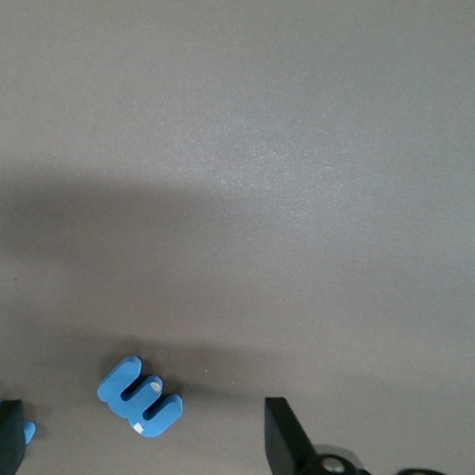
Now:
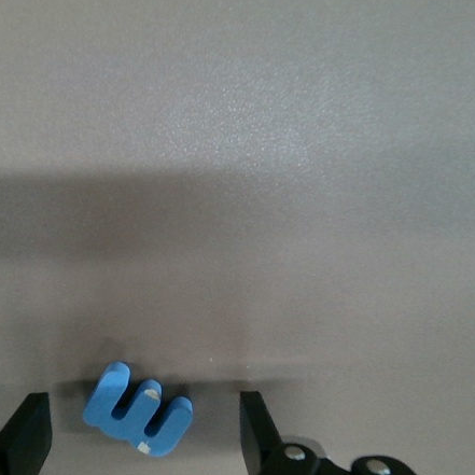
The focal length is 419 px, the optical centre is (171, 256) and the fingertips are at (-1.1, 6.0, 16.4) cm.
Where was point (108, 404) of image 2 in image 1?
[119, 387]
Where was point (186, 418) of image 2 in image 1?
[177, 412]
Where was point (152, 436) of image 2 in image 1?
[147, 420]
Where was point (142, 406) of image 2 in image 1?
[145, 394]
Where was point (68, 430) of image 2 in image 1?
[82, 399]
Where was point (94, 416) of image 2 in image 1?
[106, 393]
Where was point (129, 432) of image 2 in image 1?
[130, 413]
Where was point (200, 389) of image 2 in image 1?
[192, 392]
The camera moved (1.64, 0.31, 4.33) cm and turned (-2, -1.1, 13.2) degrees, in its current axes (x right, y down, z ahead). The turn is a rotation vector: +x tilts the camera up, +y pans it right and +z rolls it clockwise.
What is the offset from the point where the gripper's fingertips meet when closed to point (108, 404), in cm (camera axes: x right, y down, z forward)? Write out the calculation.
In image 1: (119, 387)
Lens distortion: small
Corrected for the turn = (119, 387) rotated by (2, 1.1, -13.2) degrees = (157, 378)
Parallax in x = 157 - 108 = 49 px
Pixels from centre = 157 - 171 = -14 px
Depth = (focal length * move right - pixels from centre * move ahead) / parallax = (419 * 1.64 - (-14) * 4.33) / 49 = (687.16 - (-60.62)) / 49 = 747.78 / 49 = 15.3 cm
Right of the camera = (x - centre x) * depth / focal length = (108 - 171) * 15.3 / 419 = -2.3 cm
Down from the camera = (y - centre y) * depth / focal length = (404 - 256) * 15.3 / 419 = 5.4 cm
From the fingertips = (right, down, depth) - fingertips = (-2.3, 5.4, 15.3) - (-1.1, 6.0, 16.4) = (-1.2, -0.6, -1.1) cm
Between the fingers? yes
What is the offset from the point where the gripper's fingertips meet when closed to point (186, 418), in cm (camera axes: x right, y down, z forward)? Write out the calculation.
In image 1: (177, 412)
Lens distortion: small
Corrected for the turn = (177, 412) rotated by (2, 1.1, -13.2) degrees = (218, 390)
Parallax in x = 218 - 186 = 32 px
Pixels from centre = 218 - 171 = 47 px
Depth = (focal length * move right - pixels from centre * move ahead) / parallax = (419 * 1.64 - 47 * 4.33) / 32 = (687.16 - 203.51) / 32 = 483.65 / 32 = 15.1 cm
Right of the camera = (x - centre x) * depth / focal length = (186 - 171) * 15.1 / 419 = 0.5 cm
Down from the camera = (y - centre y) * depth / focal length = (418 - 256) * 15.1 / 419 = 5.8 cm
From the fingertips = (right, down, depth) - fingertips = (0.5, 5.8, 15.1) - (-1.1, 6.0, 16.4) = (1.6, -0.2, -1.3) cm
Between the fingers? yes
